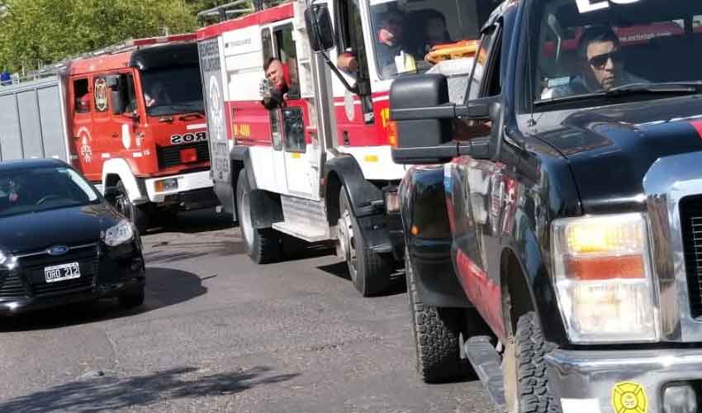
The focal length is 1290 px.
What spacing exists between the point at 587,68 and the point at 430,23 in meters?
5.40

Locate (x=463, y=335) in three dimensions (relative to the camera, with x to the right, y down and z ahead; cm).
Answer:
(64, 74, 737)

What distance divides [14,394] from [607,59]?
16.1 feet

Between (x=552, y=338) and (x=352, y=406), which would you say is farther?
(x=352, y=406)

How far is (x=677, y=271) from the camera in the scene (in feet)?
12.8

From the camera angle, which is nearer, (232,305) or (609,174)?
(609,174)

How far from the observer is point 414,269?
7.16 meters

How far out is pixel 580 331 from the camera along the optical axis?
4031 mm

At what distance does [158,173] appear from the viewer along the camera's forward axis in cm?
1916

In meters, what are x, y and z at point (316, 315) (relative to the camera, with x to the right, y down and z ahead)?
(-0.28, 0.90, 10.68)

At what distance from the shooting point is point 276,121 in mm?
13555

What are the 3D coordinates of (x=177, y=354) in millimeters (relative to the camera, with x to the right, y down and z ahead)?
(-1264, 1078, 9398)

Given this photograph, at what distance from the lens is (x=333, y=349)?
29.7 ft

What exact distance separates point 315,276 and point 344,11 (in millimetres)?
3194

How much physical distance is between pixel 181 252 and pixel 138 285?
18.0ft

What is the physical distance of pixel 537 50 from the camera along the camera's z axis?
209 inches

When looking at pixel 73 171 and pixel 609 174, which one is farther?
pixel 73 171

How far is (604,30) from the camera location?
5258 millimetres

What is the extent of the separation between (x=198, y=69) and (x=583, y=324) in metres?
15.8

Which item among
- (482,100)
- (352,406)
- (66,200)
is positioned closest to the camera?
(482,100)

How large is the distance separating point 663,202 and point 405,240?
11.0 feet

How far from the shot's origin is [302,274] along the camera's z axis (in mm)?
13516

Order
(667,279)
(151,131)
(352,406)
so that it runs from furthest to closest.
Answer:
1. (151,131)
2. (352,406)
3. (667,279)
